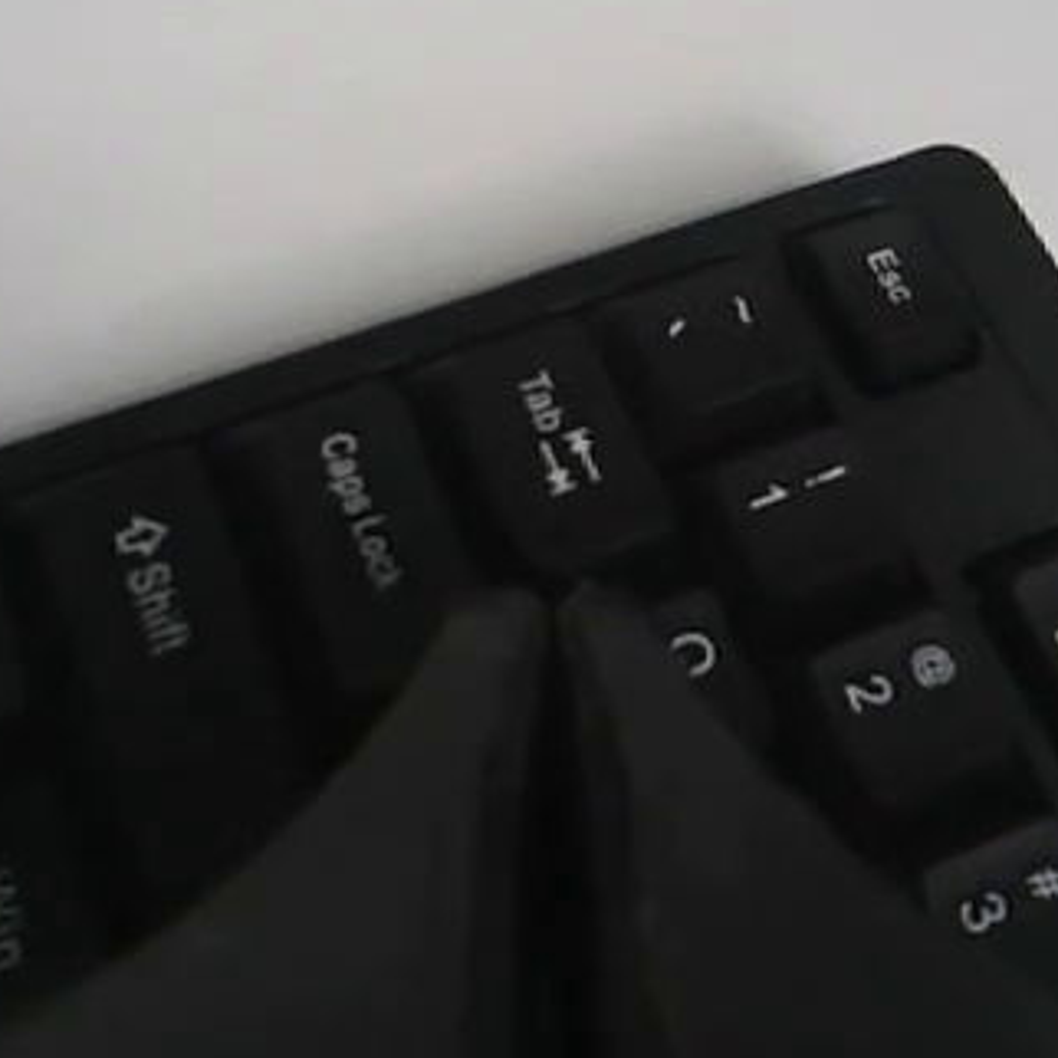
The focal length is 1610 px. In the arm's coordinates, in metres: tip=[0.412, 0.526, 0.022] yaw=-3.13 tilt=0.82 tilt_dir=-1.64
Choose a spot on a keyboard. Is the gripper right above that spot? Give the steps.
Keyboard: at (136, 566)
Going straight down, the gripper lands at: (508, 855)
Gap right in the picture ~ -0.034 m
Gap up in the picture ~ 0.020 m
Picture right, in the arm's axes = (cos(yaw), sin(yaw)) = (cos(-3.13), sin(-3.13)) = (-1.000, -0.012)
Picture up, in the arm's axes = (-sin(yaw), cos(yaw)) = (0.012, -1.000)
Move = gap right * picture right + gap up * picture up = -0.034 * (-1.000, -0.012) + 0.020 * (0.012, -1.000) = (0.034, -0.020) m
Goal = tip + move = (0.412, 0.526) + (0.034, -0.020) = (0.446, 0.506) m
Length of the move = sqrt(0.034**2 + (-0.020)**2) = 0.039 m
Lined up (within 0.02 m)? 0.039 >= 0.02, so no
